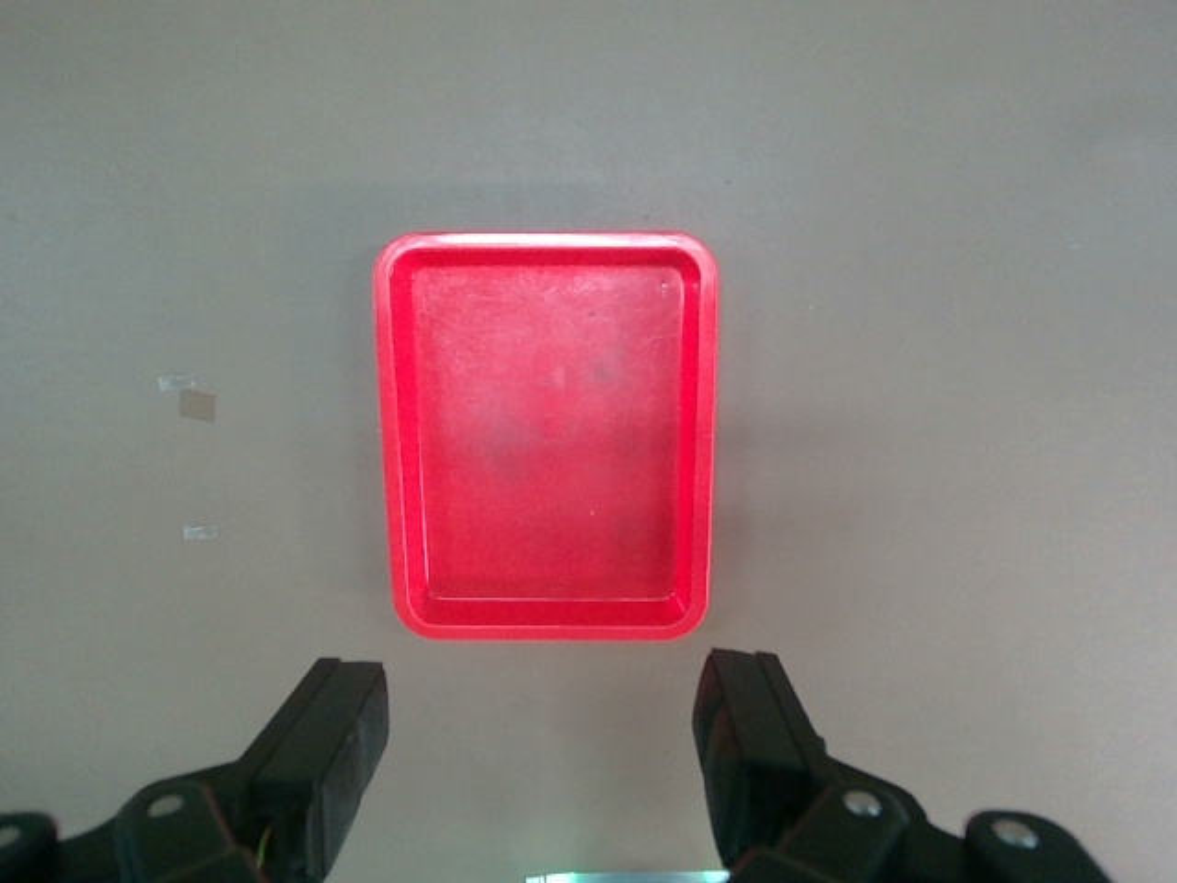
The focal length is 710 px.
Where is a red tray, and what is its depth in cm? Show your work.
Pixel: (545, 359)
Edges: (546, 234), (546, 637)
Span in pixels = 637 - 234 = 403 px
Physical span ≈ 33.0 cm
Distance = focal length · physical span / span in pixels = 710 · 33.0 / 403 = 58.1 cm
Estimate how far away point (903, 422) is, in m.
0.591
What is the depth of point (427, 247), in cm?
54.2
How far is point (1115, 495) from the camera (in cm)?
60.2
